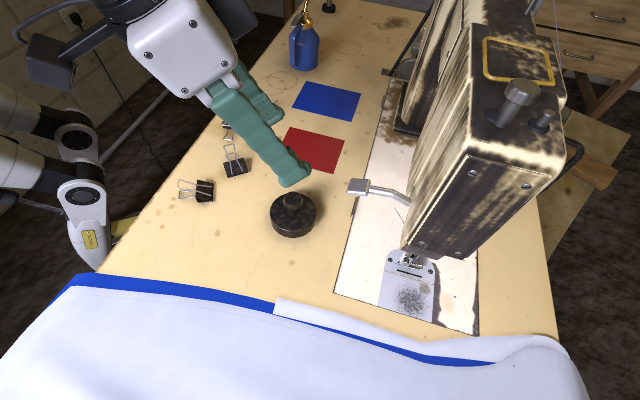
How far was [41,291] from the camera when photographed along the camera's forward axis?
42.31 inches

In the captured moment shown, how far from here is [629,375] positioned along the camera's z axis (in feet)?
3.408

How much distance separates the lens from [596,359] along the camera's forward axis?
106.2 cm

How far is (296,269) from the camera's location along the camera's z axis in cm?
38.4

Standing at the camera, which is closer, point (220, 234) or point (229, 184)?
point (220, 234)

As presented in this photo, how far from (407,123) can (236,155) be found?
0.984 feet

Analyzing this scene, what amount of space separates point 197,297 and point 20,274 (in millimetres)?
1216

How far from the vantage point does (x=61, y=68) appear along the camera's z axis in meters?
0.198

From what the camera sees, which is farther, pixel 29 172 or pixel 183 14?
pixel 29 172

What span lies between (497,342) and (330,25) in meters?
0.744

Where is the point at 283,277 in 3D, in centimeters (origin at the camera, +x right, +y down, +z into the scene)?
(-4.5, 9.6, 37.7)

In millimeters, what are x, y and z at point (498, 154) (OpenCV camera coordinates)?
(115, -29, 195)

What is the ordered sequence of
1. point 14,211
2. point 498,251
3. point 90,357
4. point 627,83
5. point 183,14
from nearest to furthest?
point 183,14 → point 90,357 → point 498,251 → point 14,211 → point 627,83

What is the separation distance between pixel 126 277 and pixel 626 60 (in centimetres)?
201.0

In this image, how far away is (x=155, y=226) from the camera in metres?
0.406

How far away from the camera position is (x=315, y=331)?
0.341 meters

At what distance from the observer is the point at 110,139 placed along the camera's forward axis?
1.509 m

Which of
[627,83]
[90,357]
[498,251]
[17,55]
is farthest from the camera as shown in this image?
[627,83]

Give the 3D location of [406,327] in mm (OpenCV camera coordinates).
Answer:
(100, 148, 352)

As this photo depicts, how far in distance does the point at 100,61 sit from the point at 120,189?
651mm

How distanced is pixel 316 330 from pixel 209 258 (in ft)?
0.526

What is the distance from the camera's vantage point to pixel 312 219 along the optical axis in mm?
406

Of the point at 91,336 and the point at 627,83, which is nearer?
the point at 91,336
